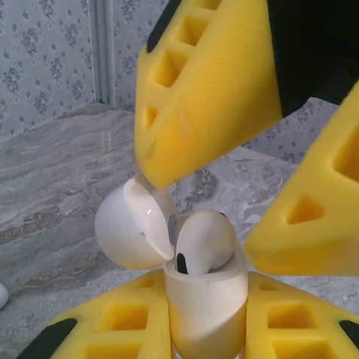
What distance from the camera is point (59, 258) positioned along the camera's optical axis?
38.4 cm

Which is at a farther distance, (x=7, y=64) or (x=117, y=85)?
(x=117, y=85)

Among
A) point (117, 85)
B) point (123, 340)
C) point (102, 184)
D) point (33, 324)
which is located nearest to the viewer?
point (123, 340)

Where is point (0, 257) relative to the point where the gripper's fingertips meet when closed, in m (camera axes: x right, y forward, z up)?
(-0.230, 0.283, -0.063)

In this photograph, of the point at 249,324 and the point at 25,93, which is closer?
the point at 249,324

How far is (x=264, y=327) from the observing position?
2.47 inches

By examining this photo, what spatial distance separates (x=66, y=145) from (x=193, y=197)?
0.29 m

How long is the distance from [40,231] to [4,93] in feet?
1.11

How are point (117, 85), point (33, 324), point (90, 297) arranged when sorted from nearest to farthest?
point (33, 324), point (90, 297), point (117, 85)

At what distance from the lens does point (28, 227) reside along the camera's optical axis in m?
0.42

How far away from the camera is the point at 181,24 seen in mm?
80

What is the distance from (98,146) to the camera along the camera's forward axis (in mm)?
618

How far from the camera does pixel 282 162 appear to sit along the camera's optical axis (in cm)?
64.8

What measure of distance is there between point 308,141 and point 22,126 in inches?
25.89

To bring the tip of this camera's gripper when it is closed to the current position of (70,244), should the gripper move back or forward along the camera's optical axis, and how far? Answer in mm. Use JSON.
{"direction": "forward", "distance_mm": 311}

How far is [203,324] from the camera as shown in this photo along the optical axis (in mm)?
68

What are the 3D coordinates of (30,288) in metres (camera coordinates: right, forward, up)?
(-0.171, 0.345, -0.126)

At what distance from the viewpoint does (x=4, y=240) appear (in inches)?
15.69

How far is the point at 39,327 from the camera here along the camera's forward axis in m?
0.31

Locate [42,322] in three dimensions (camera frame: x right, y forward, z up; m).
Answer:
(-0.144, 0.316, -0.150)

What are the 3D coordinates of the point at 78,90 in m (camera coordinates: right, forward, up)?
(-0.265, 0.789, 0.236)

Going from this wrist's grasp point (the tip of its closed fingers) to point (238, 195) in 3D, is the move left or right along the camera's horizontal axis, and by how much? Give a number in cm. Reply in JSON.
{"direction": "right", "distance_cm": 10.0}

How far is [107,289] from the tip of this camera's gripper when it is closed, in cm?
29.3

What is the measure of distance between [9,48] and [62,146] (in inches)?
8.10

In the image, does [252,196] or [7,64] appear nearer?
[252,196]

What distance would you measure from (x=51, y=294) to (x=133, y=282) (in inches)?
12.10
